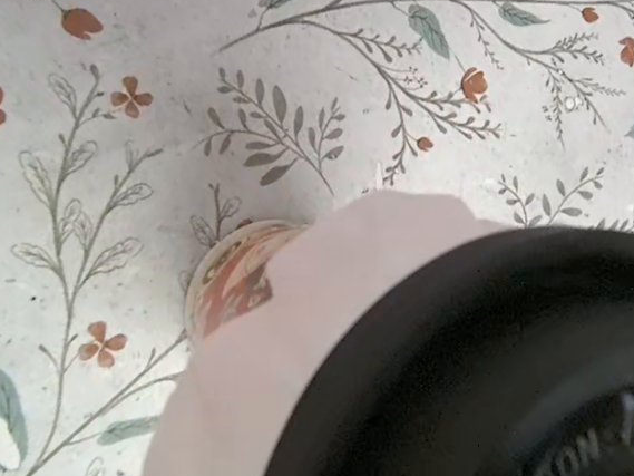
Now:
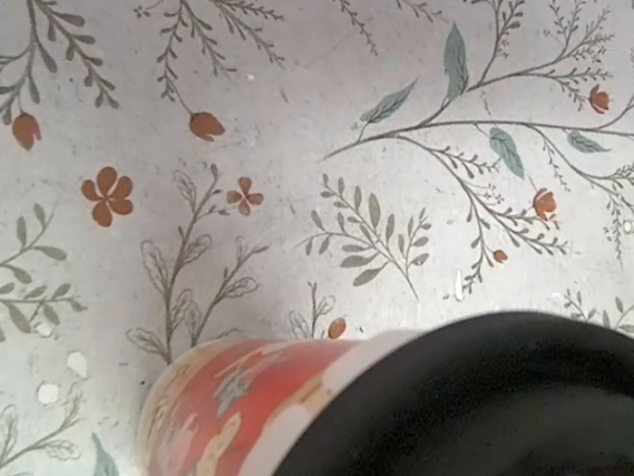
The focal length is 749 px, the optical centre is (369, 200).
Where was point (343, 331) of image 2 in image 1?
[253, 234]
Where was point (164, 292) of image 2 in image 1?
[49, 204]
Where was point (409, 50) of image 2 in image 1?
out of view
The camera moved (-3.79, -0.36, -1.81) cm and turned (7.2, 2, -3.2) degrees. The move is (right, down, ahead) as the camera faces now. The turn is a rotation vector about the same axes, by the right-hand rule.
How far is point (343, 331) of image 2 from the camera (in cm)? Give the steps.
Same point in image 1: (253, 234)
Lens distortion: small, but non-square pixels can throw off triangulation
Depth by eye ~ 25.1 cm
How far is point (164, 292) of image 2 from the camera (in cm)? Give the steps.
Same point in image 1: (49, 204)
Lens distortion: small
Corrected for the turn = (49, 204) rotated by (-7.2, -2, 3.2) degrees = (13, 280)
Shift in x = 13 - 164 = -151 px
Pixels from centre = 13 - 369 = -356 px
Depth = (focal length * move right - pixels from centre * move ahead) / shift = (749 * (-3.79) - (-356) * (-1.81)) / (-151) = (-2838.71 - 644.36) / (-151) = -3483.07 / (-151) = 23.1 cm
